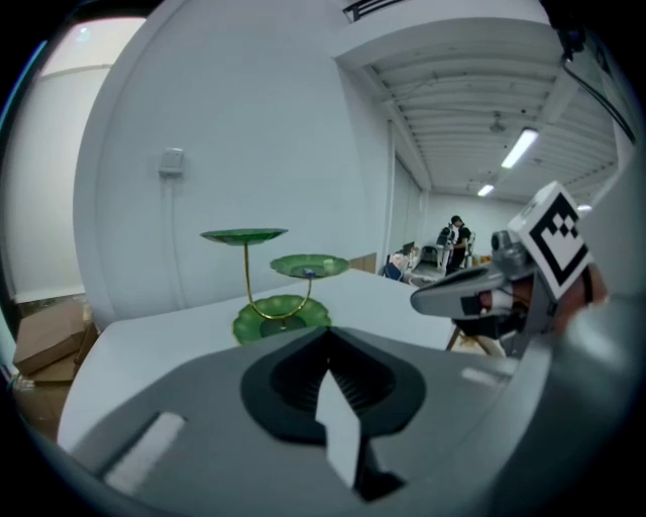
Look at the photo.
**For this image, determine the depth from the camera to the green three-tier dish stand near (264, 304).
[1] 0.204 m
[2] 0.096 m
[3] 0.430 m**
[3] 0.430 m

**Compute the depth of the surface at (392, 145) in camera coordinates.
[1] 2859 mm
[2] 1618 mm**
[2] 1618 mm

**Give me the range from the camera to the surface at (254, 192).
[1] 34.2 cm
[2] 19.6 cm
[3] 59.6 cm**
[3] 59.6 cm

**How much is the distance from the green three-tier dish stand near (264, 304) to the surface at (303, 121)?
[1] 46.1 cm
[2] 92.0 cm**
[2] 92.0 cm

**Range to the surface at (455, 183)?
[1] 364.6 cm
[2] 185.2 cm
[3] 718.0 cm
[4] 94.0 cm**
[1] 364.6 cm

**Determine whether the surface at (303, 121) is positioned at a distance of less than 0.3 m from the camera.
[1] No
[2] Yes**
[1] No

